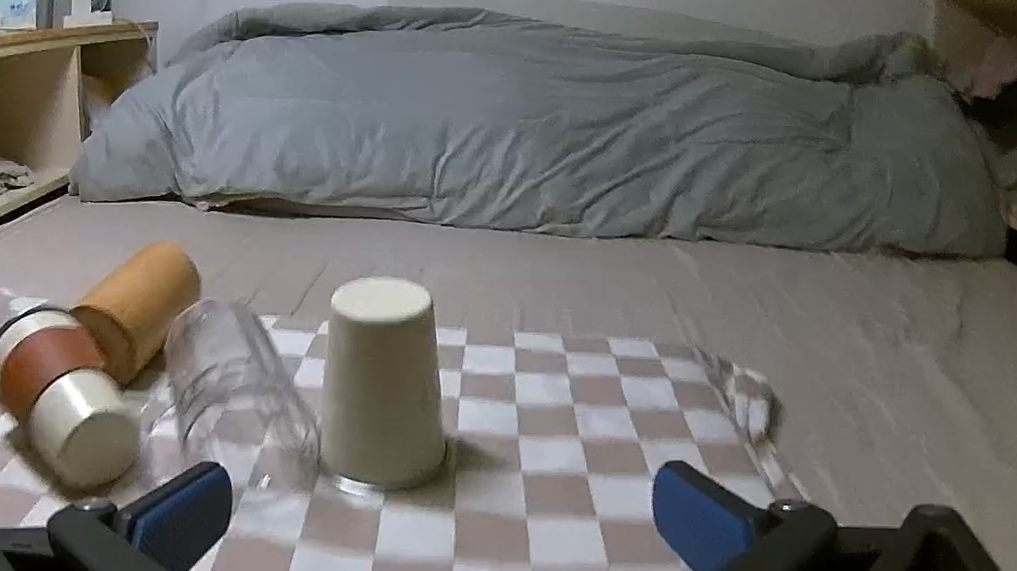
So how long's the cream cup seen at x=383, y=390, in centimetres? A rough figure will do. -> Roughly 12 centimetres.
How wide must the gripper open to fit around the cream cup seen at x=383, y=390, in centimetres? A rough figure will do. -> It's about 6 centimetres across.
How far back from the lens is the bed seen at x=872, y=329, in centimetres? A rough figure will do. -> Estimated at 75 centimetres.
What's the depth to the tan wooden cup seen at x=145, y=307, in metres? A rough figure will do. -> Close to 0.44 metres.
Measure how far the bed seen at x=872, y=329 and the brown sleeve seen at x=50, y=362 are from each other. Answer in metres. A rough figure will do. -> About 0.91 metres apart.
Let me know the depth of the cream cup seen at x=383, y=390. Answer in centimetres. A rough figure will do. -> The camera is 34 centimetres from the cream cup seen at x=383, y=390.
